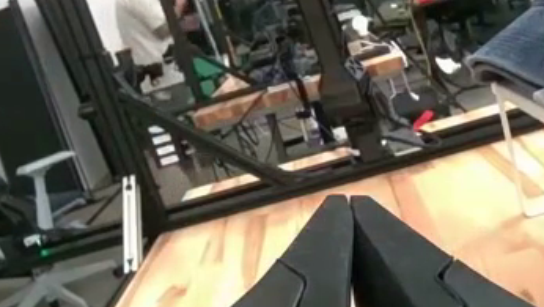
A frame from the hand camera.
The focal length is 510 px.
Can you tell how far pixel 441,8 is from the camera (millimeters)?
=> 4207 mm.
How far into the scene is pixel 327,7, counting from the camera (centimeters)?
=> 70.5 cm.
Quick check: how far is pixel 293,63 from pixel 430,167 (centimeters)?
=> 130.6 cm.
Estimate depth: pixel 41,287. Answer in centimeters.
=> 286.9 cm.
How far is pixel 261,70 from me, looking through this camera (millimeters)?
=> 2139 mm.
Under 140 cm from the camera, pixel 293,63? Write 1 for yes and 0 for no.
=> 0
